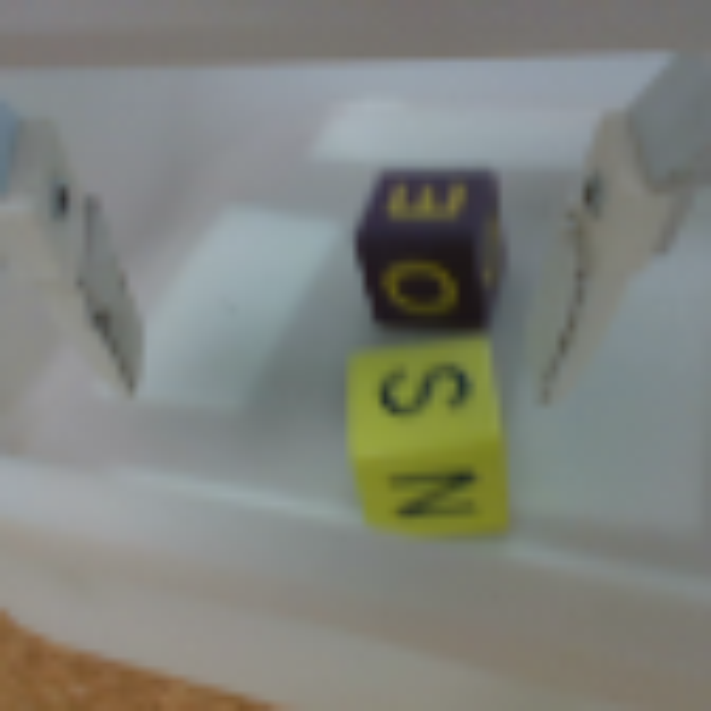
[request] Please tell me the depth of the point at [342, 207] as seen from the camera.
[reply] 31.8 centimeters
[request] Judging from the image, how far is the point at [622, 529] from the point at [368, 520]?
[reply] 6.1 centimeters
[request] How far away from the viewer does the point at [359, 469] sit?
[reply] 20.8 centimeters
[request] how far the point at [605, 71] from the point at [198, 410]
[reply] 19.0 centimeters
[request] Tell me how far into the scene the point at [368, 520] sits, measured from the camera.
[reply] 22.1 centimeters
